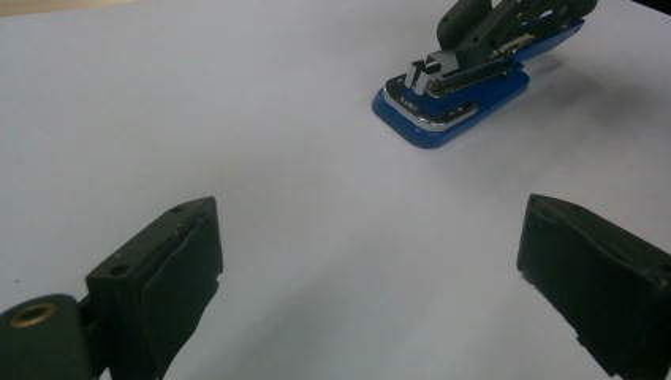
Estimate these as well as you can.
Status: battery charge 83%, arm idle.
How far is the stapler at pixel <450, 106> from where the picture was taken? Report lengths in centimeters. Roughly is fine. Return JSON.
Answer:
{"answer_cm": 22}
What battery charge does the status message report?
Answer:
The battery charge is reported as 83%.
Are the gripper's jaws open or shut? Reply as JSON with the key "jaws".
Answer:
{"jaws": "open"}
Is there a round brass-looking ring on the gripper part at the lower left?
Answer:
Yes, there is a round brass-looking ring there.
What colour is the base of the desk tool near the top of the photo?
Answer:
The base of the tool is blue.
